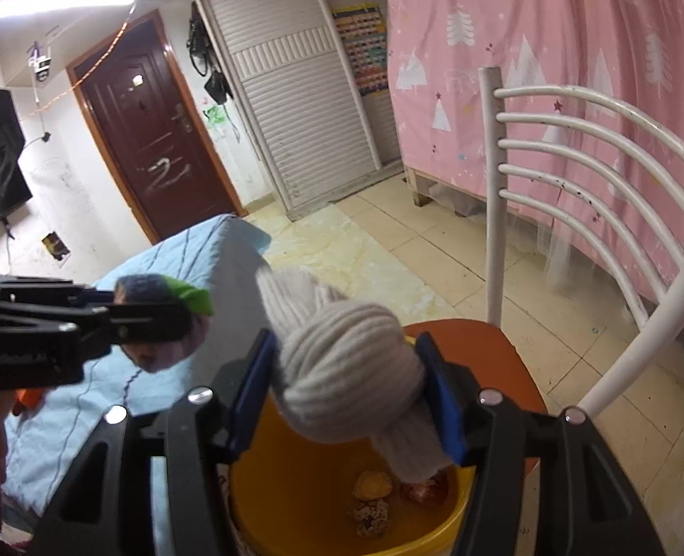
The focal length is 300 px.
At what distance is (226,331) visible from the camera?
264mm

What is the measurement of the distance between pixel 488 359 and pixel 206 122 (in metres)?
2.465

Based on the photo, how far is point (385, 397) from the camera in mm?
85

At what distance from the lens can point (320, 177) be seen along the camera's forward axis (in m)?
2.015

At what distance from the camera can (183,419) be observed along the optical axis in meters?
0.065

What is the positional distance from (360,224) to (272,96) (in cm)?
98.7

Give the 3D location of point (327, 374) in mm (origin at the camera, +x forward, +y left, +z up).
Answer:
(84, 4, -28)

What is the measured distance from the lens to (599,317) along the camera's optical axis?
2.601 ft

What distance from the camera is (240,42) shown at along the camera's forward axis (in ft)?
4.430

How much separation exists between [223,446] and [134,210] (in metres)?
2.733

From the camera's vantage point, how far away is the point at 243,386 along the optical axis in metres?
0.082

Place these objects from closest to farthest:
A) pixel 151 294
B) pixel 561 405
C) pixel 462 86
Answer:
pixel 151 294 → pixel 561 405 → pixel 462 86

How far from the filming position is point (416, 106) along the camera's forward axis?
1254 mm

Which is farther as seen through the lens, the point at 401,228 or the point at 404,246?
the point at 401,228

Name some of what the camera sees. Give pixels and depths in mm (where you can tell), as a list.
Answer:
- colourful sock [159,354]: 122 mm
- bowl [300,513]
- knotted white sock [354,375]: 83 mm

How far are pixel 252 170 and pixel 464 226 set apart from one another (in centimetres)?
177.9

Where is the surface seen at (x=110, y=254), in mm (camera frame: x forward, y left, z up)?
(1969, 1910, 171)
